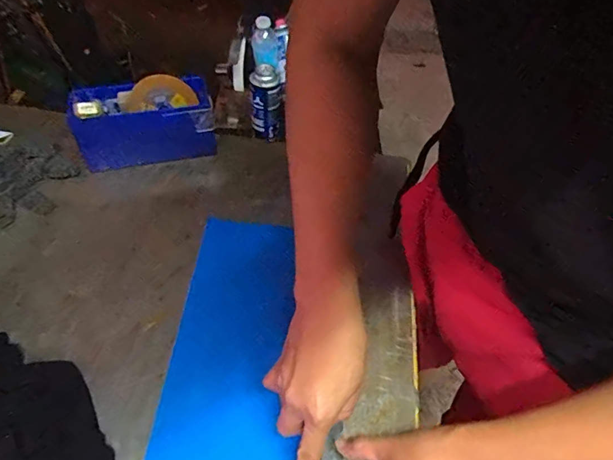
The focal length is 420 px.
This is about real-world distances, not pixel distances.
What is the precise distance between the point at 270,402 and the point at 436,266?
26.0 centimetres

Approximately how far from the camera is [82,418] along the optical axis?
0.443 metres

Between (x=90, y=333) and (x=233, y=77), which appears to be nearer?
(x=90, y=333)

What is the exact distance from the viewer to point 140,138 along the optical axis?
62.9 cm

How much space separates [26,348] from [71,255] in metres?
0.136

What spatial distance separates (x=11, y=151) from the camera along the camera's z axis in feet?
2.222

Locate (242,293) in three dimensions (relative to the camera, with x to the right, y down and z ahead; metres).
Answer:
(-0.088, 0.087, 0.568)

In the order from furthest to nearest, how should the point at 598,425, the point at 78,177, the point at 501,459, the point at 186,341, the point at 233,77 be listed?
1. the point at 233,77
2. the point at 78,177
3. the point at 186,341
4. the point at 501,459
5. the point at 598,425

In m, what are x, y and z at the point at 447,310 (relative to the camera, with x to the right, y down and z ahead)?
(0.175, 0.101, 0.533)

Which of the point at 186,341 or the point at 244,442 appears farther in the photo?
the point at 186,341

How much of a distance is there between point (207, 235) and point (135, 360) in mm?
187

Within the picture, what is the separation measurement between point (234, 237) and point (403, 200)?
241mm

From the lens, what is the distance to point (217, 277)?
566 mm

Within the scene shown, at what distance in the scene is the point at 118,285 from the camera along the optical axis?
55.2 centimetres

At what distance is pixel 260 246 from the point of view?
2.000 ft

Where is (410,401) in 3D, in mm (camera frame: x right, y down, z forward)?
(118, 195, 484)

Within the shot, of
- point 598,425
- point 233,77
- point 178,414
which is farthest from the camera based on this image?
point 233,77

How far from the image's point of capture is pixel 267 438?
46.2 cm

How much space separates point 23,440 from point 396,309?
17.44 inches

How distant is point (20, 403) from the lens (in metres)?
0.436

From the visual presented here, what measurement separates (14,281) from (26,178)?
176 mm

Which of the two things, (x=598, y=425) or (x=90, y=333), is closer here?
(x=598, y=425)

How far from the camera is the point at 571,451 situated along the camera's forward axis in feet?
0.951
